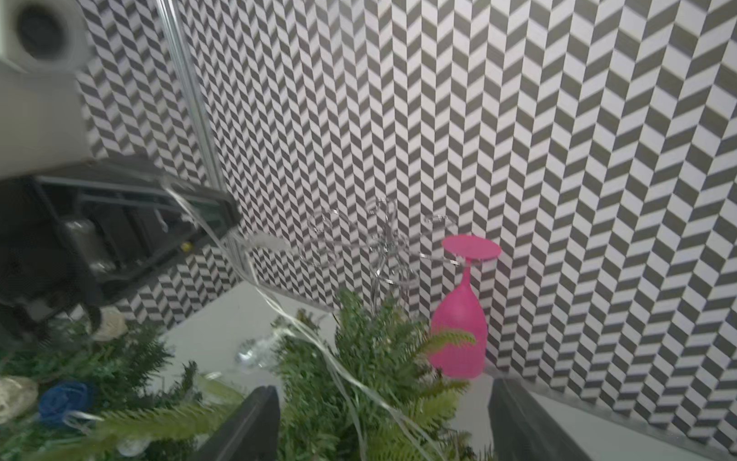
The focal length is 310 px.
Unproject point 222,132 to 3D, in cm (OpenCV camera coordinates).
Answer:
(-37.5, -23.6, 75.5)

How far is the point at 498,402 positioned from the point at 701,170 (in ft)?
1.472

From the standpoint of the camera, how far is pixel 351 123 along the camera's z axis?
56.2cm

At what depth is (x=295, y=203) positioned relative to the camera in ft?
2.368

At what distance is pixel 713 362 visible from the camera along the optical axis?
0.440 m

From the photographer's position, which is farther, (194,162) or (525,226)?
(194,162)

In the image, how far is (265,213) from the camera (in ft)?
2.605

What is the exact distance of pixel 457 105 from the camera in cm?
45.8

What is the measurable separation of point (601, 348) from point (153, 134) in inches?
38.71

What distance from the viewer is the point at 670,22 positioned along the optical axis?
12.83 inches

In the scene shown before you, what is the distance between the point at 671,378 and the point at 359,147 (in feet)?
1.905

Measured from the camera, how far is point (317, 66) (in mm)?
547

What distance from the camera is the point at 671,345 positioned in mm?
455

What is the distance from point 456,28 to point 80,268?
47.1cm

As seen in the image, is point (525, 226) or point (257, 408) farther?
point (525, 226)

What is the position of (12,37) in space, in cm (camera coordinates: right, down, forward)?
(-15.4, -7.8, 12.1)

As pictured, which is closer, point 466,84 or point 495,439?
point 495,439
